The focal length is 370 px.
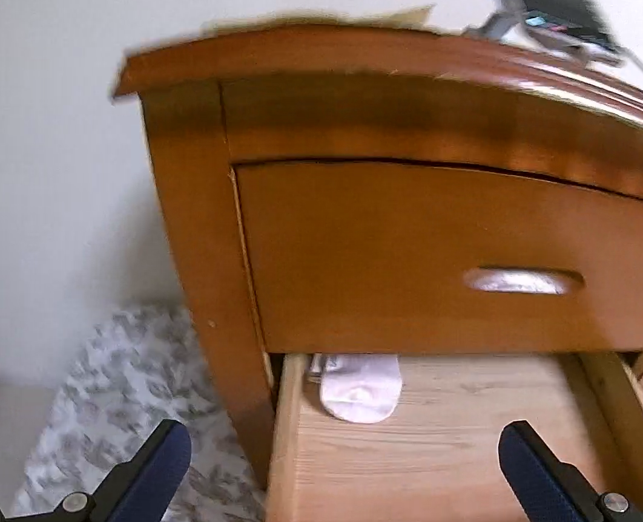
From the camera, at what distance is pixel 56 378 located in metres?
1.014

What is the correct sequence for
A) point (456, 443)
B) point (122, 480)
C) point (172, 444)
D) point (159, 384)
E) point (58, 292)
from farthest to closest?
point (58, 292) → point (159, 384) → point (456, 443) → point (172, 444) → point (122, 480)

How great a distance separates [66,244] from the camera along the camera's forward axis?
2.312 feet

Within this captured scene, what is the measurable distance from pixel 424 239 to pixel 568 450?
0.926 ft

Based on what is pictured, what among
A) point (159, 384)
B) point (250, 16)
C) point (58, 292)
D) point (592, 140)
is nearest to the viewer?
point (592, 140)

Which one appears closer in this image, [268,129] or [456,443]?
[268,129]

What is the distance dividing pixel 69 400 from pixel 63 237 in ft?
1.197

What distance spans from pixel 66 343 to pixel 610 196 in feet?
3.964

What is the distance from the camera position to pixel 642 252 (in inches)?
7.88

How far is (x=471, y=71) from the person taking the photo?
0.136 meters

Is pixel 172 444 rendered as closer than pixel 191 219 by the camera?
Yes

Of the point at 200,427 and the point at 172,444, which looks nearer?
the point at 172,444

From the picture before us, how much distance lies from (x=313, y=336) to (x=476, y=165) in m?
0.161

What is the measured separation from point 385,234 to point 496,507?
25.6 cm

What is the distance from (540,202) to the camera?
7.59 inches

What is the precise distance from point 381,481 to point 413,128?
278 mm

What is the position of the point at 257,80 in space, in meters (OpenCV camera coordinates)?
(-0.031, -0.088, 0.163)

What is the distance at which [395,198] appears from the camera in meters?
0.200

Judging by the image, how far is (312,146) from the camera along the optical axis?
0.183 metres

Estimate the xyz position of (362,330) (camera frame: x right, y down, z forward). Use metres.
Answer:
(0.029, 0.049, 0.259)

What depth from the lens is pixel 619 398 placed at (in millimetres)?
284

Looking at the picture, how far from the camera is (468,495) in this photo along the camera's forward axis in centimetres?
25.9

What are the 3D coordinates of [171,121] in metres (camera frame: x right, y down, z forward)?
(-0.078, -0.075, 0.173)
